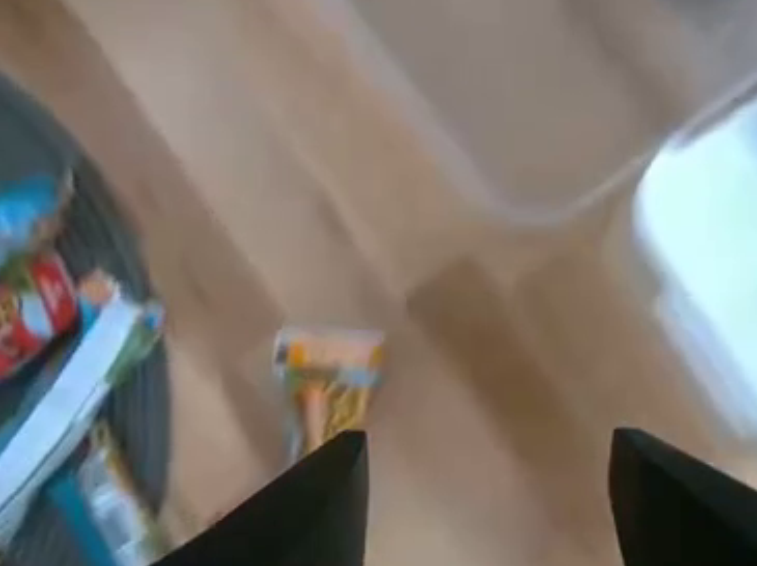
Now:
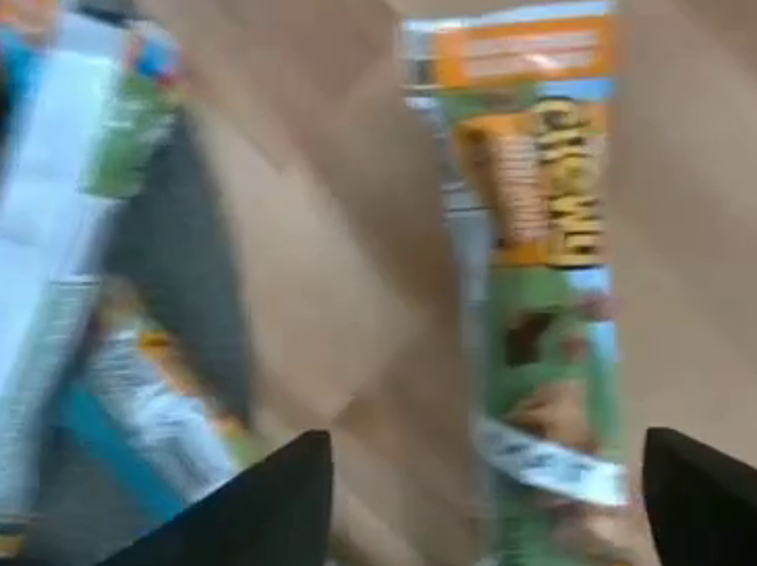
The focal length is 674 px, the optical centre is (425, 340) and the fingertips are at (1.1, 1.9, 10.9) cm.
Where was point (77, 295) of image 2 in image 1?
[80, 430]
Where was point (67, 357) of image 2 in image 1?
[62, 461]
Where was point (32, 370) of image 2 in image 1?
[43, 465]
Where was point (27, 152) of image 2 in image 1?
[77, 356]
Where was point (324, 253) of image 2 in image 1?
[220, 427]
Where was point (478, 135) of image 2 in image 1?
[300, 396]
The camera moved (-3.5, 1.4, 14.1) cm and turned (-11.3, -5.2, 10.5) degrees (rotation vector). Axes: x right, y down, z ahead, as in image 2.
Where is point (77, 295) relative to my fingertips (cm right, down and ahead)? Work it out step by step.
Match in image 1: (80, 430)
Lens distortion: small
Corrected for the turn = (80, 430) rotated by (11.3, 5.2, -10.5) degrees = (167, 349)
Shift in x = 167 - 77 = 90 px
Pixels from centre = 167 - 425 = -258 px
Depth = (focal length * move right - pixels from centre * move ahead) / shift = (674 * (-3.5) - (-258) * 14.1) / 90 = (-2359 - (-3637.8)) / 90 = 1278.8 / 90 = 14.2 cm
Right of the camera = (x - centre x) * depth / focal length = (77 - 425) * 14.2 / 674 = -7.3 cm
Down from the camera = (y - centre y) * depth / focal length = (295 - 340) * 14.2 / 674 = -0.9 cm
Offset = (right, down, depth) - fingertips = (-7.3, -0.9, 14.2) - (1.1, 1.9, 10.9) = (-8.4, -2.8, 3.3) cm
Between the fingers? no
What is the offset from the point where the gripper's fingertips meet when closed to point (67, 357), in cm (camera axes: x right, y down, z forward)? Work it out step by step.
Match in image 1: (62, 461)
Lens distortion: small
Corrected for the turn = (62, 461) rotated by (11.3, 5.2, -10.5) degrees = (159, 380)
Shift in x = 159 - 67 = 92 px
Pixels from centre = 159 - 425 = -266 px
Depth = (focal length * move right - pixels from centre * move ahead) / shift = (674 * (-3.5) - (-266) * 14.1) / 92 = (-2359 - (-3750.6)) / 92 = 1391.6 / 92 = 15.1 cm
Right of the camera = (x - centre x) * depth / focal length = (67 - 425) * 15.1 / 674 = -8.0 cm
Down from the camera = (y - centre y) * depth / focal length = (357 - 340) * 15.1 / 674 = 0.4 cm
Offset = (right, down, depth) - fingertips = (-8.0, 0.4, 15.1) - (1.1, 1.9, 10.9) = (-9.1, -1.5, 4.2) cm
Between the fingers? no
